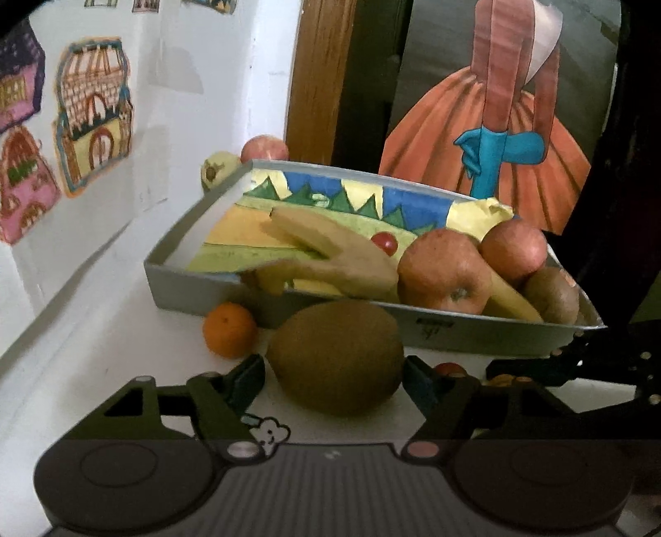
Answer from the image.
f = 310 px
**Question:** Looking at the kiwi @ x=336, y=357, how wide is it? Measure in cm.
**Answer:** 6.0 cm

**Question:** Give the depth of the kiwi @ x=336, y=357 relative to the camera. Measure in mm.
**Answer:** 127 mm

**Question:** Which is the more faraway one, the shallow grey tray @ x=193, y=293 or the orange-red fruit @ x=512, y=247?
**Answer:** the orange-red fruit

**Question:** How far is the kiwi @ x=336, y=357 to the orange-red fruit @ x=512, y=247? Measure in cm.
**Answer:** 18.4 cm

